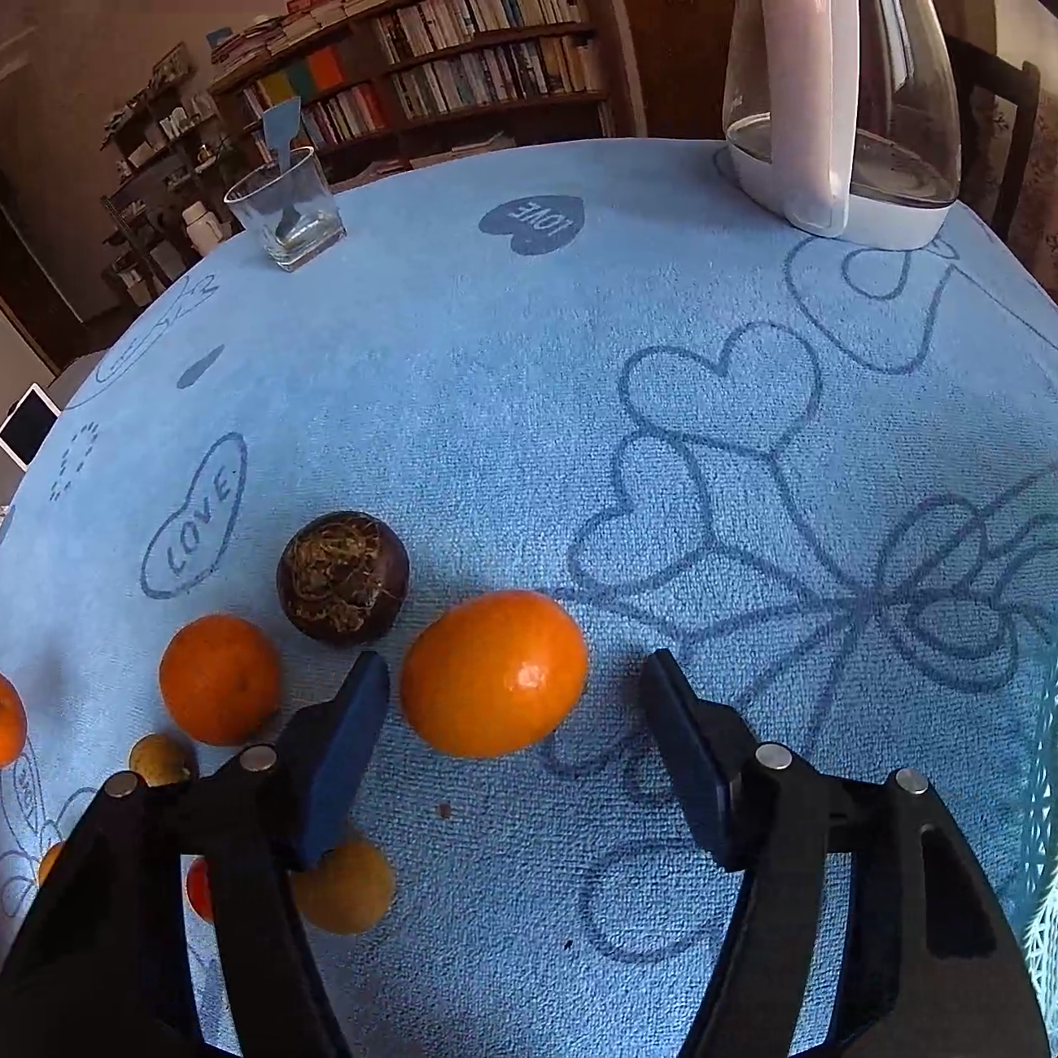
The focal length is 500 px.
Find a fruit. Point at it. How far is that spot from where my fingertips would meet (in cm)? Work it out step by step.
Where the fingertips would meet: pixel (515, 671), depth ≈ 12.9 cm
Fruit: pixel (491, 677), depth ≈ 9.9 cm
Ahead = object depth − fingertip depth = 9.9 − 12.9 = -3.0 cm
Right of the fingertips ≈ -0.5 cm
Down from the fingertips ≈ -0.7 cm
Total distance = √(ahead² + right² + down²) = √((-3.0)² + (-0.5)² + (-0.7)²) = 3.1 cm
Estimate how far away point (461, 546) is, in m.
0.152
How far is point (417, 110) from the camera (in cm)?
131.6
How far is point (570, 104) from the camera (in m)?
1.212
